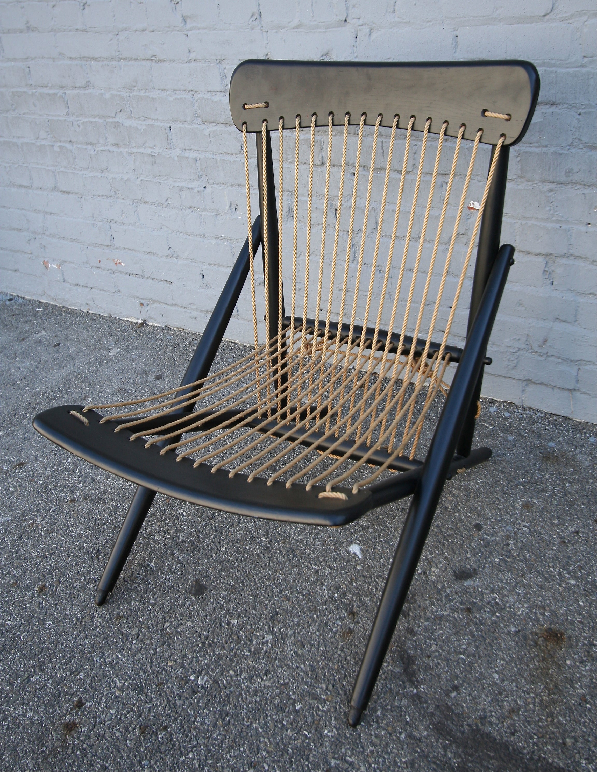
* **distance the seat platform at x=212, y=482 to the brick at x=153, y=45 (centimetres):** 122.2
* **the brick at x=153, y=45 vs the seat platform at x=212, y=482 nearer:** seat platform
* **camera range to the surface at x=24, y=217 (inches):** 98.9
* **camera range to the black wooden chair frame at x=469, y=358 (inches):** 52.4
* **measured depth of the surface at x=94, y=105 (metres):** 2.163
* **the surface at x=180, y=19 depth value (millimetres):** 1900
